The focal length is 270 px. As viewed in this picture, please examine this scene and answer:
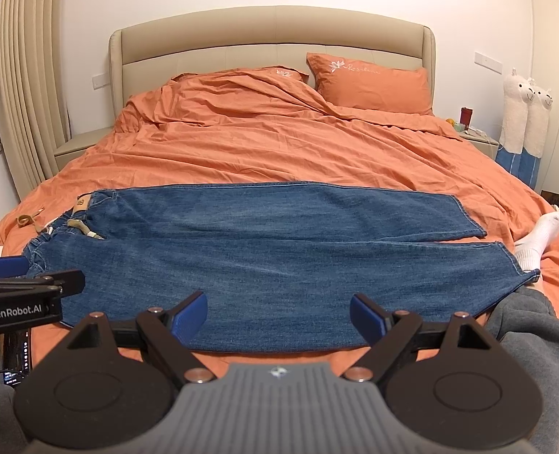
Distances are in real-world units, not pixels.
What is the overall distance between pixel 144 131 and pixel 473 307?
1.18 m

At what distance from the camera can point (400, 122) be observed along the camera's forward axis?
1.04 m

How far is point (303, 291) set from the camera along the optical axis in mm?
357

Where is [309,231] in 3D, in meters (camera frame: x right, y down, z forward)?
(0.054, 0.008, 0.474)

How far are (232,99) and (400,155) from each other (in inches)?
28.79

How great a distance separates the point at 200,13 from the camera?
3.618ft

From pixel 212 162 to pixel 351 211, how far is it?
37.7cm

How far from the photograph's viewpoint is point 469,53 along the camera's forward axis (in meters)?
1.26

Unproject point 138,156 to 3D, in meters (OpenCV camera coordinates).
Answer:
(-0.405, -0.204, 0.682)

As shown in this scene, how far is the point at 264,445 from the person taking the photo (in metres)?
0.04

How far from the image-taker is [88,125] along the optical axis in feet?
4.82

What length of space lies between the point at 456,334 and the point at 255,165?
0.66m

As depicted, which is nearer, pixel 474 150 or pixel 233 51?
pixel 474 150

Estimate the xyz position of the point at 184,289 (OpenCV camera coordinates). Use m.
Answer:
(-0.133, 0.087, 0.353)

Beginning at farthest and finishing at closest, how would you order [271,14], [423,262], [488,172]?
1. [271,14]
2. [488,172]
3. [423,262]

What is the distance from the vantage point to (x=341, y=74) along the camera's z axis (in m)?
1.15

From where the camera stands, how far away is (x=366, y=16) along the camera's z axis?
1.14 meters

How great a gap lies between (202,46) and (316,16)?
2.154ft

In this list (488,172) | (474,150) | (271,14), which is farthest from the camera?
(271,14)

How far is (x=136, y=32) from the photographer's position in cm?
111.2

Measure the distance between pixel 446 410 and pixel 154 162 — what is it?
30.49 inches

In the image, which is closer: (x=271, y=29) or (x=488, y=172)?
(x=488, y=172)

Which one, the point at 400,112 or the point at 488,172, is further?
the point at 400,112
